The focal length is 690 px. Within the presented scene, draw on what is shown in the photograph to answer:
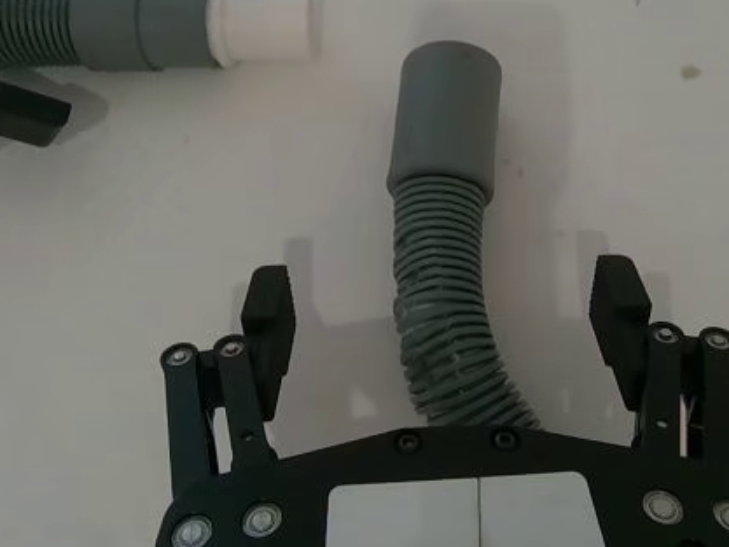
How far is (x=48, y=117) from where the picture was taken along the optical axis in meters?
0.172

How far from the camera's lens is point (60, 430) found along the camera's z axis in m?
0.170

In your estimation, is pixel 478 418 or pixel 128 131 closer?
pixel 478 418

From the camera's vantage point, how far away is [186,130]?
0.606ft

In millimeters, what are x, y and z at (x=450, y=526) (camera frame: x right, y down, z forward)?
(13, 37, 103)

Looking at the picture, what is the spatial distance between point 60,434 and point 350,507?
0.094 m

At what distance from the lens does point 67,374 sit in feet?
0.568

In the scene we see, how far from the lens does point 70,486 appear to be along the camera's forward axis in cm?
16.6

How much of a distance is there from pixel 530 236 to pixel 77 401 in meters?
0.115

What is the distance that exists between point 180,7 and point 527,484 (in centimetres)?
13.7

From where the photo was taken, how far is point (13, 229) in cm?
18.5

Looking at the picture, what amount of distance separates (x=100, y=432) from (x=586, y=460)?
0.113 meters

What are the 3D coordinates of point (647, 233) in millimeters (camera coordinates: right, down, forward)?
(68, -10, 159)

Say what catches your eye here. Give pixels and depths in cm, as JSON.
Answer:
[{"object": "white label", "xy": [476, 540], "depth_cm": 10.1}]

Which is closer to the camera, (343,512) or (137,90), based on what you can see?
(343,512)

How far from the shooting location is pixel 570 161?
16.6 cm

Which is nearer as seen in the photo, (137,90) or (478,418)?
(478,418)

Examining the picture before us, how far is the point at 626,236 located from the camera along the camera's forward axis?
0.525 ft
